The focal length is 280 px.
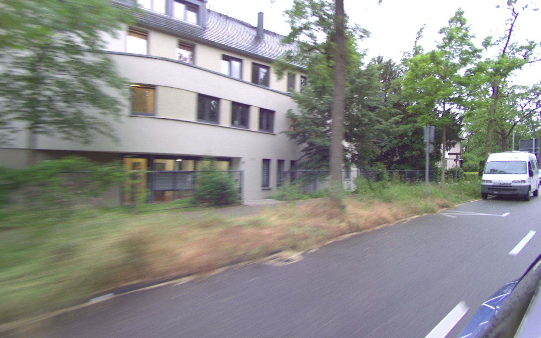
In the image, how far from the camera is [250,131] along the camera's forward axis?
1551cm

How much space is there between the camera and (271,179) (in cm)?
1677

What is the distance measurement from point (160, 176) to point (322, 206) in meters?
9.27

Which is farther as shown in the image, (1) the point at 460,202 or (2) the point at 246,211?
(1) the point at 460,202

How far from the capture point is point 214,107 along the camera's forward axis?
573 inches

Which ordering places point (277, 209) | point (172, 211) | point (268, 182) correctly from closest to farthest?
1. point (277, 209)
2. point (172, 211)
3. point (268, 182)

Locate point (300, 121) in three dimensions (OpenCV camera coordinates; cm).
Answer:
(199, -249, 1641)

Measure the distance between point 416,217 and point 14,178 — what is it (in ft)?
35.6

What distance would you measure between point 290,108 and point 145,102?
28.0 feet

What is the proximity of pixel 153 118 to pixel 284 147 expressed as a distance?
8.19 m

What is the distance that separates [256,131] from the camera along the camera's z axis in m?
15.9

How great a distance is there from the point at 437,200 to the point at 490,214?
1.86 metres

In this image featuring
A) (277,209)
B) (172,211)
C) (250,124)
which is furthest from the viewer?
(250,124)

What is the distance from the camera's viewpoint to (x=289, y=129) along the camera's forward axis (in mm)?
17824

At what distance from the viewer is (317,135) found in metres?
14.4

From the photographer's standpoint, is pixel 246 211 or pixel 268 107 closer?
pixel 246 211

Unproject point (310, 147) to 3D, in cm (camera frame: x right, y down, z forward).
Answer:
(265, -107, 1721)

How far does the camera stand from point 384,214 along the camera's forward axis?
810 cm

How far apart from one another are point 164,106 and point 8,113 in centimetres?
517

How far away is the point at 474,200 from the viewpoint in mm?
13576

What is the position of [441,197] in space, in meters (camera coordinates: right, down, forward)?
(7.01, 1.22, 11.20)

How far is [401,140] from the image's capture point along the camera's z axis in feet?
80.5
